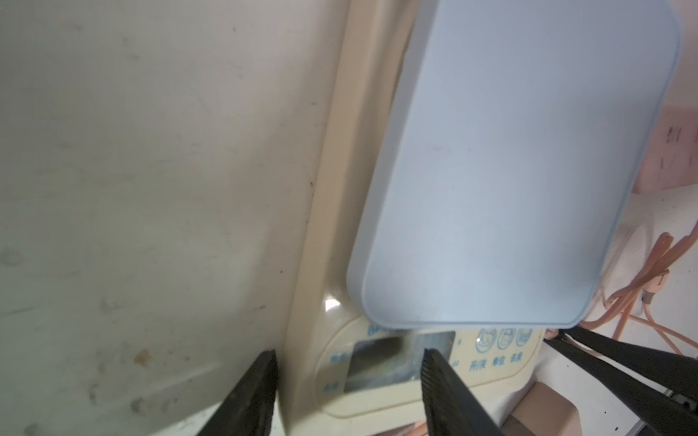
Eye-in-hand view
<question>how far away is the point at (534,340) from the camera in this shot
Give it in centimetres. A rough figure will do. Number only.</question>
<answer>14</answer>
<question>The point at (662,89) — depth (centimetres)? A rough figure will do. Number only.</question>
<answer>11</answer>
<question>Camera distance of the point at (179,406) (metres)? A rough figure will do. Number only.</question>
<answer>0.09</answer>
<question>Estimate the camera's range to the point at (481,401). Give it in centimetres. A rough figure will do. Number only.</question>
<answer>13</answer>
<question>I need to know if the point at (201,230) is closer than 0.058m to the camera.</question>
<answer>no</answer>
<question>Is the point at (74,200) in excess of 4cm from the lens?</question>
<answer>yes</answer>
